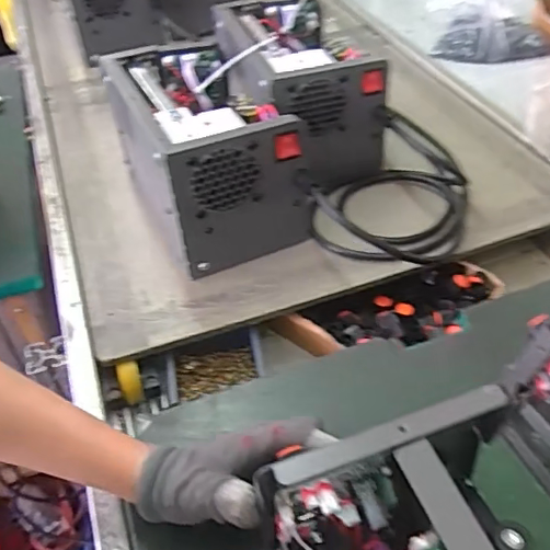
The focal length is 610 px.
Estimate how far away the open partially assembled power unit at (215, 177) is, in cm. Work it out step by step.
Opposite edges: (165, 48), (227, 269)
Physical size ≈ 26.4 cm
Size in pixels = √((227 - 165)² + (269 - 48)²) = 230 px
Depth = focal length × physical size / size in pixels = 610 × 26.4 / 230 = 70.0 cm
